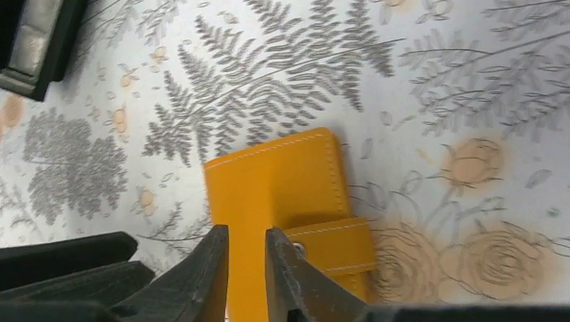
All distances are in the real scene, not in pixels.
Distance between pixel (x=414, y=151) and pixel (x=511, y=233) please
about 4.7 cm
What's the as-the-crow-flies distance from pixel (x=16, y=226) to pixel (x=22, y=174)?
about 4.5 cm
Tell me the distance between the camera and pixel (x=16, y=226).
about 32.7 cm
